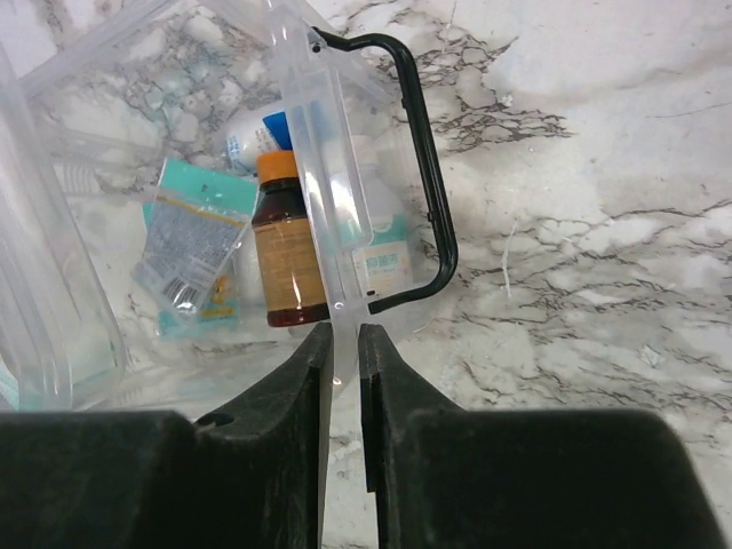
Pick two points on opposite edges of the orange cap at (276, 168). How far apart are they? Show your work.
Physical size ≈ 1.5 cm
Opposite edges: (273, 151), (278, 178)
Size in pixels = √((278 − 273)² + (178 − 151)²) = 27 px
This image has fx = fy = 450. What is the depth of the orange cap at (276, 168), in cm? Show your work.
Depth = focal length × physical size ÷ size in pixels = 450 × 1.5 ÷ 27 = 25.0 cm
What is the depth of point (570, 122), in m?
0.223
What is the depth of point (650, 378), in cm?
21.9
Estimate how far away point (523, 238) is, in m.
0.238
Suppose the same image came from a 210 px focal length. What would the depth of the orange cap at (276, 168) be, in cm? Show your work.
Depth = focal length × physical size ÷ size in pixels = 210 × 1.5 ÷ 27 = 11.7 cm
